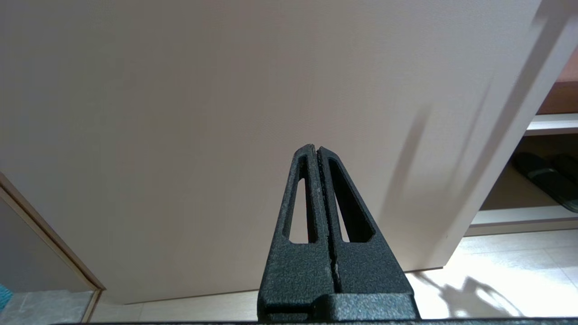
Measure the surface at (x=433, y=135) to the surface at (x=295, y=73), straight line. Answer in centimetres.
Answer: 29 cm
Measure the surface at (x=36, y=117) to the surface at (x=360, y=140), straight line. Answer in centimetres.
Answer: 52 cm
Measure the surface at (x=486, y=201) to the surface at (x=541, y=241), straight line. Answer in centimetres.
Answer: 19 cm
